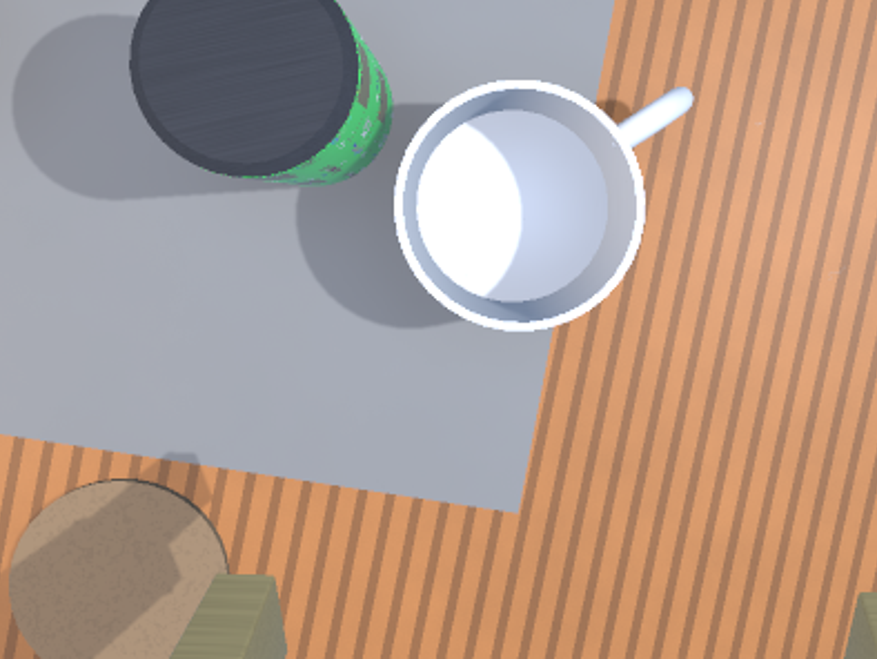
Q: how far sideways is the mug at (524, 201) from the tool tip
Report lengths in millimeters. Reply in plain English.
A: I need to move sideways to line up with the mug at (524, 201), and the move is 24 millimeters to the left.
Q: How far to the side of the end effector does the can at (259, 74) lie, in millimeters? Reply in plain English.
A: Seen from the wrist camera, the can at (259, 74) is offset from the fingertips by 93 millimeters to the left.
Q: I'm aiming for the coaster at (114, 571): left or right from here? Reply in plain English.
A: Relative to the gripper, the coaster at (114, 571) is on the left.
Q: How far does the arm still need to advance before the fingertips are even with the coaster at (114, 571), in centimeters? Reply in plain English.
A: Moving straight along its axis, the tool tip reaches the level of the coaster at (114, 571) after 18.3 centimeters.
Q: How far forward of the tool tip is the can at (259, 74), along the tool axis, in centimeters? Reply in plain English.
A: The forward offset of the can at (259, 74) from the gripper's fingertips along the tool axis is 16.5 centimeters.
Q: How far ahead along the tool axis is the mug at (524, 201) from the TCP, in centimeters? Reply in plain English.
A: The fingertips would draw level with the mug at (524, 201) after a forward move of 26.6 centimeters.
